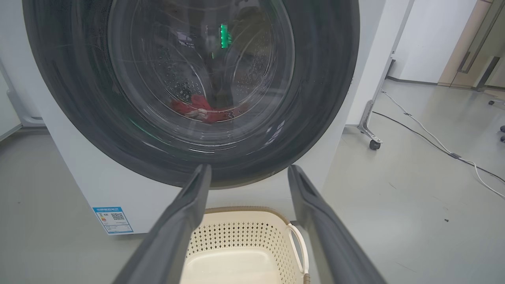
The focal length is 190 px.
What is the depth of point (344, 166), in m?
0.92
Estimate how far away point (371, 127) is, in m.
1.32
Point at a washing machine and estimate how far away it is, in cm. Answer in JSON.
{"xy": [174, 85], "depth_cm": 38.8}
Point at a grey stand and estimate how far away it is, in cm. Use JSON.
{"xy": [376, 142], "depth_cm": 105.6}
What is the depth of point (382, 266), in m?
0.51
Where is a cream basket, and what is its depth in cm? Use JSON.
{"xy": [241, 253], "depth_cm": 51.8}
